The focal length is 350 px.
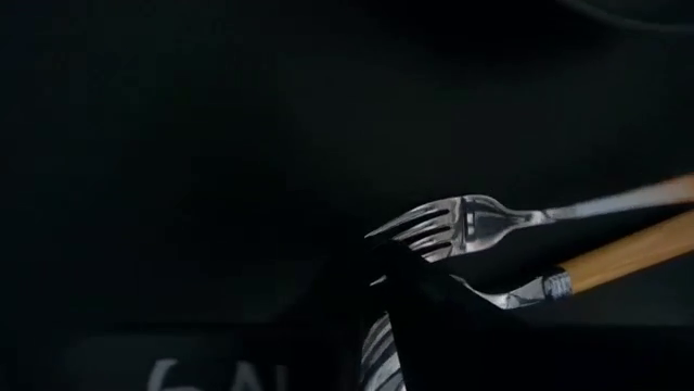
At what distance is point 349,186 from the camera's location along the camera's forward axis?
11.5 centimetres

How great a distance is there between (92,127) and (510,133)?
5.25 inches

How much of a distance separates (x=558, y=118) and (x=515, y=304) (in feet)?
0.248

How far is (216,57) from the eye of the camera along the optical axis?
0.094 m

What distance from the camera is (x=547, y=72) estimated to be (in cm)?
13.1

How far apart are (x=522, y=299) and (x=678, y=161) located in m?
0.105

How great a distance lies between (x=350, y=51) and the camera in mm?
107

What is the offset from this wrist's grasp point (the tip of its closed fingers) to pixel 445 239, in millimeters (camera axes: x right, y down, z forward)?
(25, -4, 18)

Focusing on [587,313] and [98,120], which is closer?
[98,120]

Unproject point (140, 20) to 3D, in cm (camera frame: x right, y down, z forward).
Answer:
(-5.2, -4.5, 8.7)

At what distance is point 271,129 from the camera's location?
4.08 inches

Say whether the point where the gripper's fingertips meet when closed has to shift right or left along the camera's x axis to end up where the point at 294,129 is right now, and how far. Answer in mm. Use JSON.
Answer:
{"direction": "left", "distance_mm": 27}

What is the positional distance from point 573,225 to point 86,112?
17.5cm

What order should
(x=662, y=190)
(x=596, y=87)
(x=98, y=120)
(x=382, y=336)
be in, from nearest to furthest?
(x=98, y=120)
(x=382, y=336)
(x=596, y=87)
(x=662, y=190)

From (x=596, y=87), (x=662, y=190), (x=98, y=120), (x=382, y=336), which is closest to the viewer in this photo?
(x=98, y=120)

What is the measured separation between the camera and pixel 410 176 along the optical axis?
0.122m

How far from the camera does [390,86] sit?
4.49 inches

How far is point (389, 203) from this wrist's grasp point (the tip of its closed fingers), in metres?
0.021

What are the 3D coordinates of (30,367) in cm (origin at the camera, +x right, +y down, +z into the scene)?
(-8.3, 4.4, 9.1)

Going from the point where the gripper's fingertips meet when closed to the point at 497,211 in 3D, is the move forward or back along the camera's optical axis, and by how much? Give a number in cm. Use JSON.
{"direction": "forward", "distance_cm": 2.4}

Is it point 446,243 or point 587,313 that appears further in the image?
point 587,313

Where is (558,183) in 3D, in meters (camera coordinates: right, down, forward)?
(0.087, -0.007, 0.144)

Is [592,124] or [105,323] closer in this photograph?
[105,323]

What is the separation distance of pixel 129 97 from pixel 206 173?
0.026 metres

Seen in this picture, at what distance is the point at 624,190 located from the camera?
0.159m

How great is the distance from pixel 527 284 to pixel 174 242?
0.425 feet

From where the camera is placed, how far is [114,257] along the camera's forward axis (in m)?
0.093
